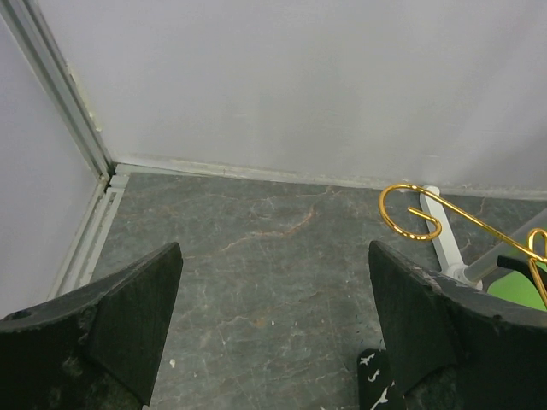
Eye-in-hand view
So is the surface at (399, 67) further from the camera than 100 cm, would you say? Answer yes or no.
no
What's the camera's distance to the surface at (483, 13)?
38.4 cm
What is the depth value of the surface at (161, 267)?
12.2 cm
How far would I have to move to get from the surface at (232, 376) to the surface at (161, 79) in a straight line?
43.3 cm
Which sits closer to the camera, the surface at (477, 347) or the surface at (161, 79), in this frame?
the surface at (477, 347)
